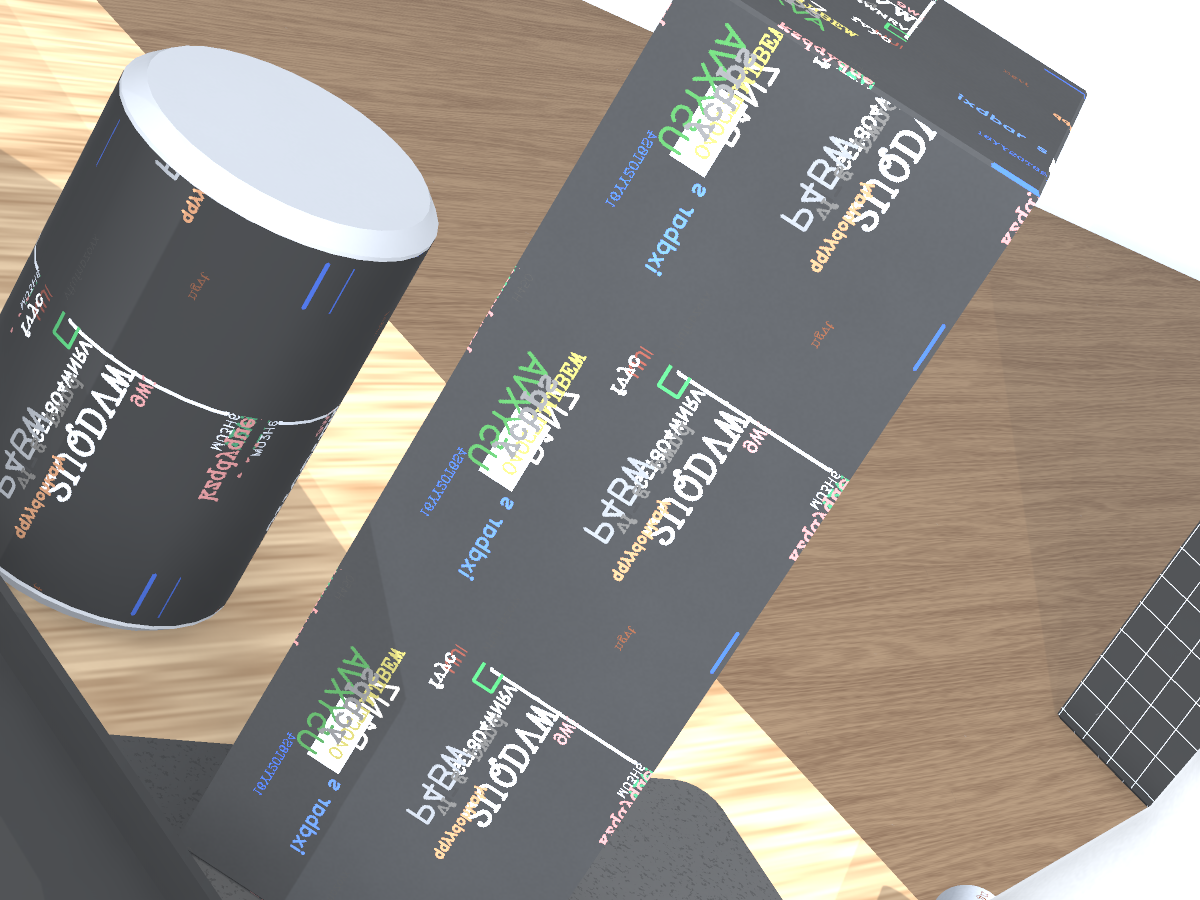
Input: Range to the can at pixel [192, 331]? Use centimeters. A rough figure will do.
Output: Close to 63 cm.
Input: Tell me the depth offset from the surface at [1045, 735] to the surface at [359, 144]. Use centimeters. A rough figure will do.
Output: Looks like -237 cm.
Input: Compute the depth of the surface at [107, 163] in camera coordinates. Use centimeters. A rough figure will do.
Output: Around 63 cm.
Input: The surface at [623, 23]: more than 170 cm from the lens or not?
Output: yes
